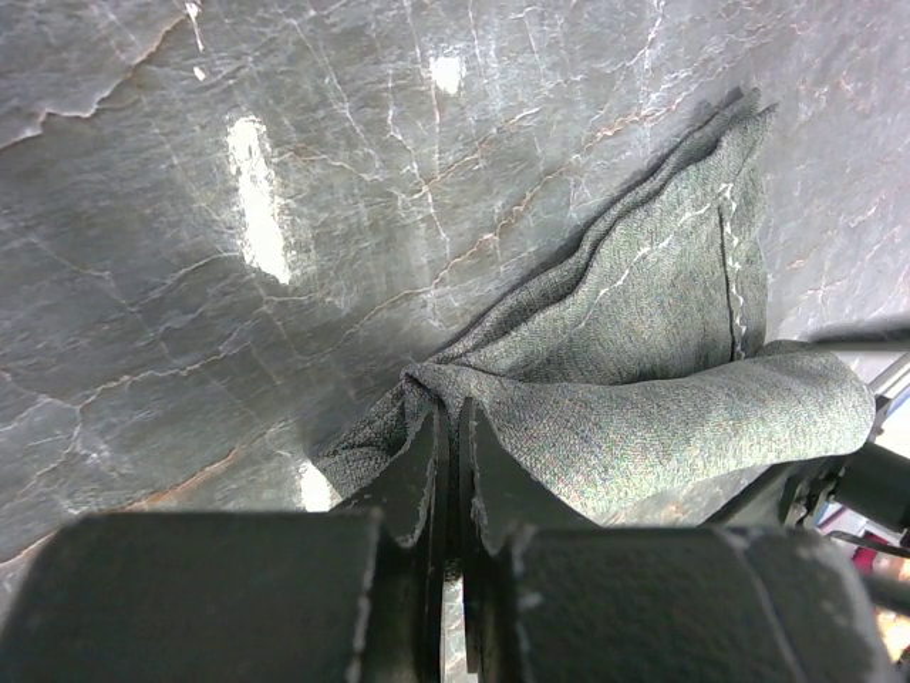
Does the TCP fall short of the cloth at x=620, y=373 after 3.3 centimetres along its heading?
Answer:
Yes.
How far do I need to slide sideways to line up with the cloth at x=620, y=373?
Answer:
Right 62 millimetres.
